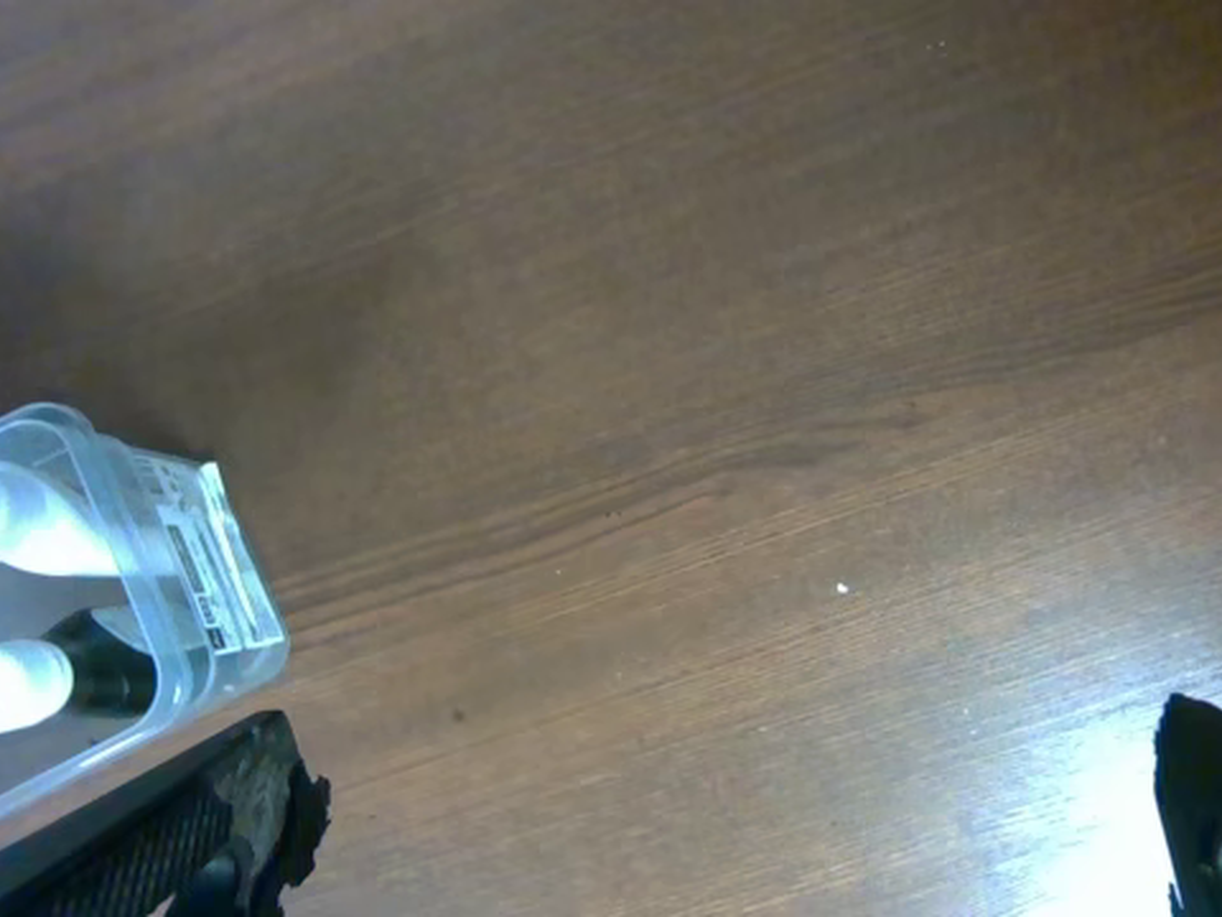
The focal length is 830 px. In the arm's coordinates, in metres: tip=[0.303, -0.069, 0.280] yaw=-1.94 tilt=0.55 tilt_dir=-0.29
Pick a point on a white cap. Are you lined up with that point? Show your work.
White cap: at (8, 683)
Going straight down, the gripper lands at: (726, 609)
Offset right in the picture ≈ -0.245 m
Offset up in the picture ≈ -0.023 m
Picture right, in the arm's axes = (cos(yaw), sin(yaw)) = (cos(-1.94), sin(-1.94)) = (-0.361, -0.933)
Picture up, in the arm's axes = (-sin(yaw), cos(yaw)) = (0.933, -0.361)
Move = offset right * picture right + offset up * picture up = -0.245 * (-0.361, -0.933) + (-0.023) * (0.933, -0.361) = (0.067, 0.237) m
New position = tip + move = (0.303, -0.069) + (0.067, 0.237) = (0.370, 0.168) m
Distance to move = sqrt(0.067^2 + 0.237^2) = 0.246 m
Lined up (within 0.02 m)? 0.246 >= 0.02, so no
